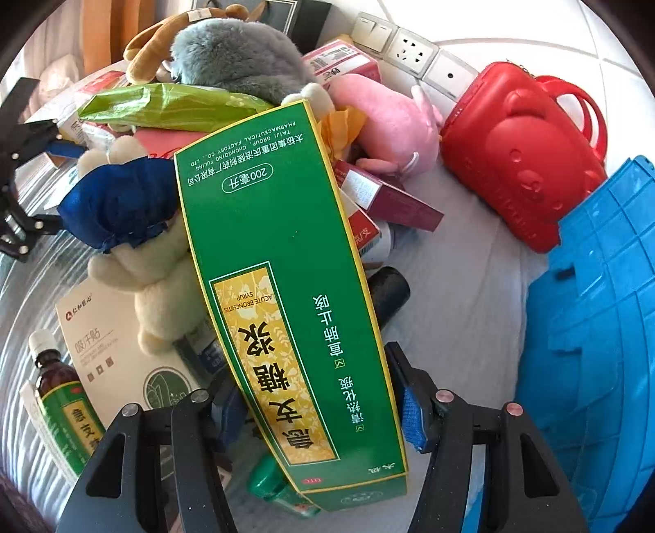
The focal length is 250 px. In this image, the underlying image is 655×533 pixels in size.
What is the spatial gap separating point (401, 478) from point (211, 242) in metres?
0.128

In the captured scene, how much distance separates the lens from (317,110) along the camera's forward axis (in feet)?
0.466

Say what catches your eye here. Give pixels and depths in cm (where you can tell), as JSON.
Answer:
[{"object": "tall green syrup box", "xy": [278, 279], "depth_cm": 8.0}, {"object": "red bear-shaped case", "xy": [520, 156], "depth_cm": 23.7}, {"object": "syrup bottle", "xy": [62, 394]}, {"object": "blue crate", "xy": [594, 328]}]

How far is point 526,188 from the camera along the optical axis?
26.1cm

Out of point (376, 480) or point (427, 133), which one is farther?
point (427, 133)

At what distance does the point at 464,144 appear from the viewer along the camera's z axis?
0.290 m

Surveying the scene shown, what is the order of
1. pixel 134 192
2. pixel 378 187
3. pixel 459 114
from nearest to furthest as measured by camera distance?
1. pixel 134 192
2. pixel 378 187
3. pixel 459 114

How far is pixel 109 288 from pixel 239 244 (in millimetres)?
114

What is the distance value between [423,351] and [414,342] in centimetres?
1.3

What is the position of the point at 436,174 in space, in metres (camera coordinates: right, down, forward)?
(0.174, -0.162, 0.336)

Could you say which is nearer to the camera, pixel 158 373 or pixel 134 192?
pixel 134 192

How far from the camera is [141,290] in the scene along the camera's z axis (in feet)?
0.318

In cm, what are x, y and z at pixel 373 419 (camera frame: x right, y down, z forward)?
(1.9, 5.2, 8.4)

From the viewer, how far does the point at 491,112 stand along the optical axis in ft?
0.752

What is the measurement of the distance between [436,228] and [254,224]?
0.755 ft

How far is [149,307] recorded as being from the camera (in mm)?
98

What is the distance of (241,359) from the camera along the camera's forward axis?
0.274 ft

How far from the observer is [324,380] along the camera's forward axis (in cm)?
8.3
